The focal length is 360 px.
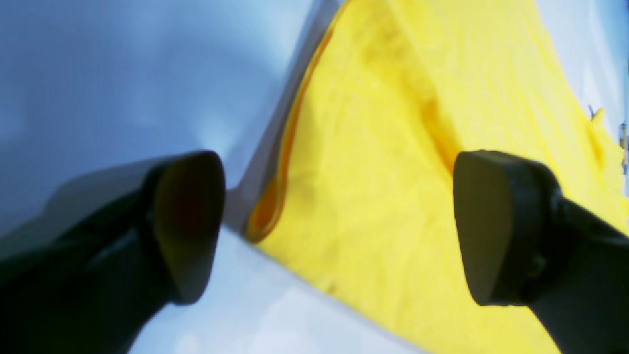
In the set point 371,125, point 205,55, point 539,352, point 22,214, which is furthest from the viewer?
point 539,352

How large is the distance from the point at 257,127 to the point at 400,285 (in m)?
0.105

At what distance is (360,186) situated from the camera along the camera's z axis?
171 mm

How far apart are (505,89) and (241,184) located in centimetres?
26.1

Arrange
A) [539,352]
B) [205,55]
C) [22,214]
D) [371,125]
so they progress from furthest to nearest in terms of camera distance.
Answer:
[539,352] → [371,125] → [205,55] → [22,214]

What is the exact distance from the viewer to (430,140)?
208 millimetres

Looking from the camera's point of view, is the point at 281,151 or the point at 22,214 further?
the point at 281,151

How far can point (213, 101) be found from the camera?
0.132 metres

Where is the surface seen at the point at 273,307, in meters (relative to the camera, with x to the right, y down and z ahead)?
(-0.015, 0.049, 0.136)

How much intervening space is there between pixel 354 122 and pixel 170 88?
84 millimetres

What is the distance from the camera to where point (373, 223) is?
174 mm

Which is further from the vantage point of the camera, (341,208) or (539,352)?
(539,352)

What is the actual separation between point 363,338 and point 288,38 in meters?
0.135

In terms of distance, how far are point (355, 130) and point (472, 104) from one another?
0.127 m

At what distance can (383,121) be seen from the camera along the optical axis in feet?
0.612

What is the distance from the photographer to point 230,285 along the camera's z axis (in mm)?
127

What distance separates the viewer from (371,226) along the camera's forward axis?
0.172 metres

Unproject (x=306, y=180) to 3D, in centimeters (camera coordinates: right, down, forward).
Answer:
(-0.3, 0.2, 15.2)

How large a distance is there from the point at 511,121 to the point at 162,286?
0.993 ft

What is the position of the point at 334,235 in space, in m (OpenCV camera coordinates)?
(0.009, 0.026, 0.158)

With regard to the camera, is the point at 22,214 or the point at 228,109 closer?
the point at 22,214

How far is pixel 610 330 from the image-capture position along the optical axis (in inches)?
2.30

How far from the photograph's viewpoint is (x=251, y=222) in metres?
0.136
